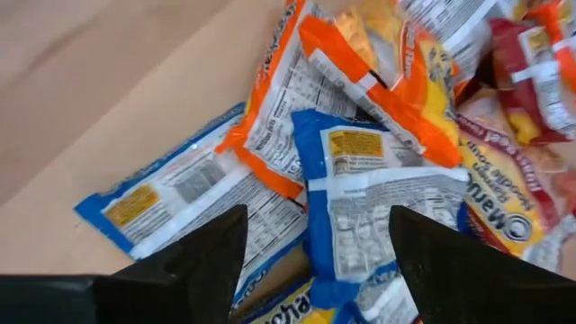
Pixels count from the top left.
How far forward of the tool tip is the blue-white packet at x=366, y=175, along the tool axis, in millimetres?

58 millimeters in the pointing direction.

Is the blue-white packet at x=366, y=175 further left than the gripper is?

nope

